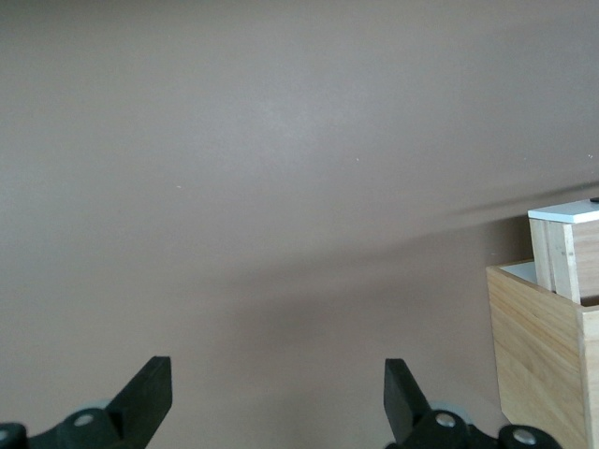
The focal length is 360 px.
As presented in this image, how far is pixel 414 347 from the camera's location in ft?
1.996

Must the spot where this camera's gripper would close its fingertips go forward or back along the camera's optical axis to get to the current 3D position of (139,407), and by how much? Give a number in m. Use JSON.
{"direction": "back", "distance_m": 0.042}

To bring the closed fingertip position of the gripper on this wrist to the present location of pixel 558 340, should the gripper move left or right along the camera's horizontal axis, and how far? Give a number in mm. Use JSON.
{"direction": "right", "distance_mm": 325}

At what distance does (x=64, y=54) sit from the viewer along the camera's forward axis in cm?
54.0

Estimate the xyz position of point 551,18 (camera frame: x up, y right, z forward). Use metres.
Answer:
(0.314, 0.372, 0.537)

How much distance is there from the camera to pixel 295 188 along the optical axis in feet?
1.865

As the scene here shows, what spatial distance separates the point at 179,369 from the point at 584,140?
75.1cm

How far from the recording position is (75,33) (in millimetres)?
537

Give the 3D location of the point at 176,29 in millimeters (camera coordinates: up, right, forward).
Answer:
(297, -188, 536)

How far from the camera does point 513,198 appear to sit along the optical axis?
0.574 meters

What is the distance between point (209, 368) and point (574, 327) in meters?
0.523

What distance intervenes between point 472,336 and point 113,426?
2.025 ft

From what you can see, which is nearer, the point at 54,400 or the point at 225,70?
the point at 225,70

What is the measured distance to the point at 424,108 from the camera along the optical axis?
0.552m

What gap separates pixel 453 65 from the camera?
0.544 m

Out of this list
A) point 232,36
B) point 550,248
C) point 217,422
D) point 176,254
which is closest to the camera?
point 550,248

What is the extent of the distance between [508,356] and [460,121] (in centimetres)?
37.7

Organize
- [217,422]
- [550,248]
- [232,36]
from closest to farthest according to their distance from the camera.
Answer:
[550,248], [232,36], [217,422]

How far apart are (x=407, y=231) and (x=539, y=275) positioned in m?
0.189

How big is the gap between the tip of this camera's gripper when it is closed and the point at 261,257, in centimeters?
42.5

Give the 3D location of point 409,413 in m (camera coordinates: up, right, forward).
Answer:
(-0.059, 0.034, 0.114)

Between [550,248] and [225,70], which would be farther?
[225,70]

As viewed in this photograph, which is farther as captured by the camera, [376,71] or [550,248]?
[376,71]

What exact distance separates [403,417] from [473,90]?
0.556m

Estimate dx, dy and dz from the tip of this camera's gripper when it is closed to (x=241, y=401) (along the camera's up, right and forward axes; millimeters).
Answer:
(-235, -95, 456)

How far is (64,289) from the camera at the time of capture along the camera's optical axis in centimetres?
58.9

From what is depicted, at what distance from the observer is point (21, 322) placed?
1.953ft
